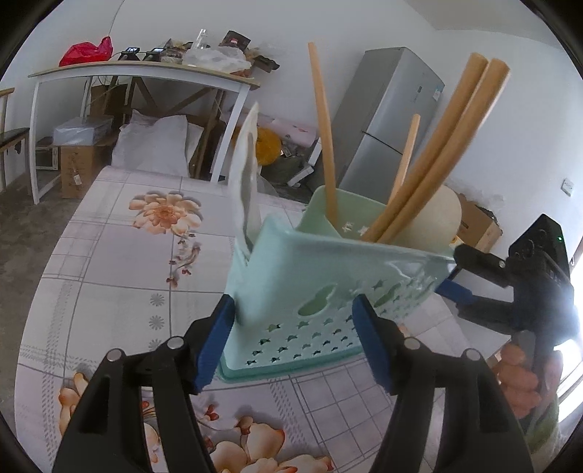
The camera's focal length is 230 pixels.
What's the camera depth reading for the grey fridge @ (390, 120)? 61.0 inches
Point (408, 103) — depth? 57.6 inches
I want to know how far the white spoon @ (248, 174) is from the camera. 3.2 inches
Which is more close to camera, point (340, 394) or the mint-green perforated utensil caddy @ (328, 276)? the mint-green perforated utensil caddy @ (328, 276)
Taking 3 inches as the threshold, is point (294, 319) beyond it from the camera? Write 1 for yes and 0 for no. 1
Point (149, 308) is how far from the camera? 6.7 inches
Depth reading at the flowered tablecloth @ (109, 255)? 7.5 inches
